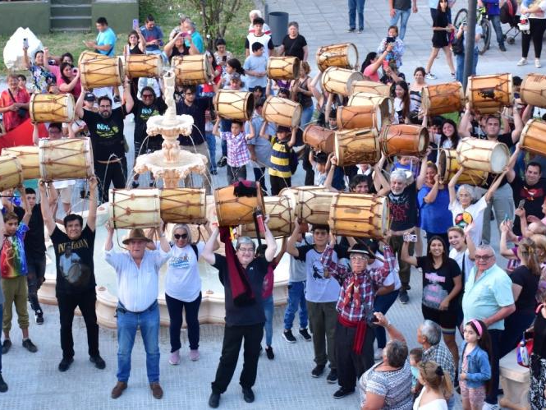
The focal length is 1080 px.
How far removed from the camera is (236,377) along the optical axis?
984 cm

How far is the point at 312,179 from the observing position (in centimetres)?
1326

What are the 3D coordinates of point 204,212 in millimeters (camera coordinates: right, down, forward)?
(-595, 65, 9399)

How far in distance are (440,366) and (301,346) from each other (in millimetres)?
2739

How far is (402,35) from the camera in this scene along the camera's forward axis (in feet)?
70.2

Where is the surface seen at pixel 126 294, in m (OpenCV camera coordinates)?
(-1.27, 0.78, 9.36)

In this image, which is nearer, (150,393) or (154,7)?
(150,393)

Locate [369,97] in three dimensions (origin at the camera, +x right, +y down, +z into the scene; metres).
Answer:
(1.05, -1.18, 11.78)

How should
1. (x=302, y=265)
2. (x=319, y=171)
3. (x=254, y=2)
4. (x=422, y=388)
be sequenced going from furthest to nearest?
1. (x=254, y=2)
2. (x=319, y=171)
3. (x=302, y=265)
4. (x=422, y=388)

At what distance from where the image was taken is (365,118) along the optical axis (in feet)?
37.1

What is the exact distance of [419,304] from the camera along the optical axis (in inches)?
443

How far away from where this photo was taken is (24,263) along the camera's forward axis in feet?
32.8

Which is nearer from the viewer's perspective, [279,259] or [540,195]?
[279,259]

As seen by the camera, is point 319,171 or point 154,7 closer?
point 319,171

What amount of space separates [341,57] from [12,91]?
4473 millimetres

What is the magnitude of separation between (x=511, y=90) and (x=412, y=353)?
4609 millimetres

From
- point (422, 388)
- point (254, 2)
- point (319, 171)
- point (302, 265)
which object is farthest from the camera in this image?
point (254, 2)

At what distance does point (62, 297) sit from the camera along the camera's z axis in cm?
972

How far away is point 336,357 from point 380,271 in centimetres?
88

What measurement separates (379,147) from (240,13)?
49.7ft

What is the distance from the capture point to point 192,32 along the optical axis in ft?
57.9

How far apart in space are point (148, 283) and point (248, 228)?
3.27 feet

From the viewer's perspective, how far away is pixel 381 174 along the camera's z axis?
36.3 feet
